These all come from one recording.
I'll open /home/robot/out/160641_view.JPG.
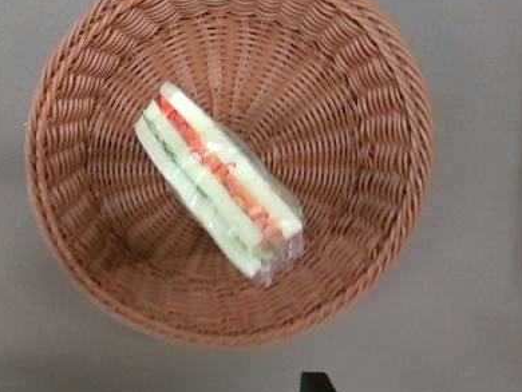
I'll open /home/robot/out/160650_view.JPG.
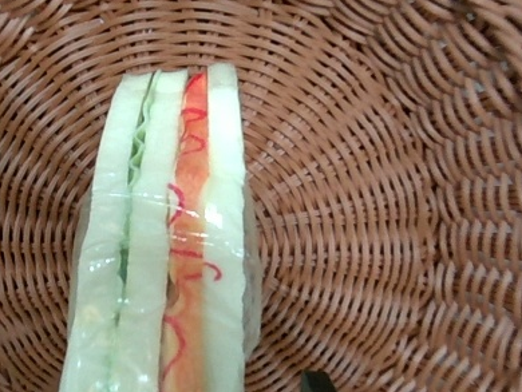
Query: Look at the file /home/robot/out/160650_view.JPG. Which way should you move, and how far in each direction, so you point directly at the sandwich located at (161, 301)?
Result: 0.2 inches to the right, then 1.2 inches up
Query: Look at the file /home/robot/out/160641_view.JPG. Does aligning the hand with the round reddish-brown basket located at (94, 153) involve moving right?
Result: no
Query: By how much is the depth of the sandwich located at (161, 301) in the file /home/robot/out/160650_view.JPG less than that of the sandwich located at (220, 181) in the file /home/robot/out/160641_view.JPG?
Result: 7.5 inches
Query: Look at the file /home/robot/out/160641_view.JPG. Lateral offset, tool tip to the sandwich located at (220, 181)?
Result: 1.3 inches to the right
